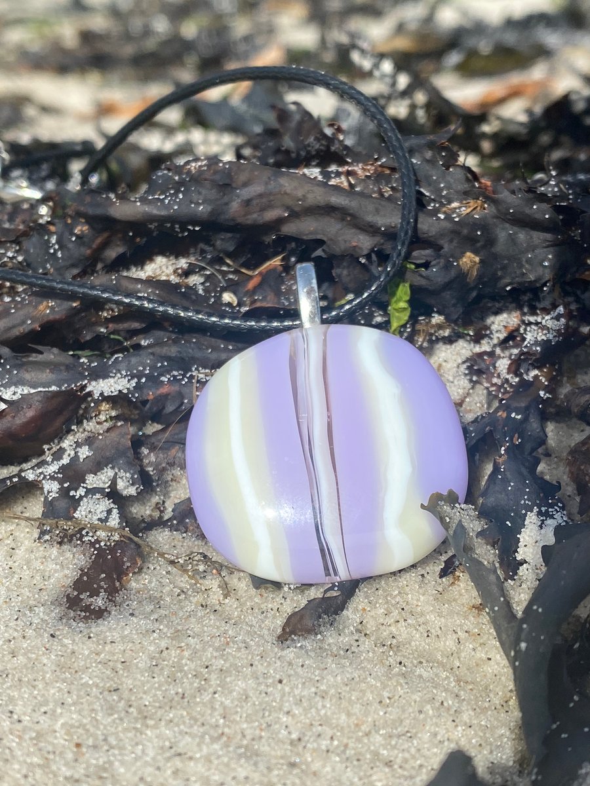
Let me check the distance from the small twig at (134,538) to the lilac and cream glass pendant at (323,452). Roughly 28 mm.
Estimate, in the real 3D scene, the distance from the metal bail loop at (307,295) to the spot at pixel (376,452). Roughly 24 mm.
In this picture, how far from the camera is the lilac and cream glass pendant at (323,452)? Roughly 106 mm.
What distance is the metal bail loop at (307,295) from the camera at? Roughly 117 mm.
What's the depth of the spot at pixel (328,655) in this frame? Roughly 104 mm.
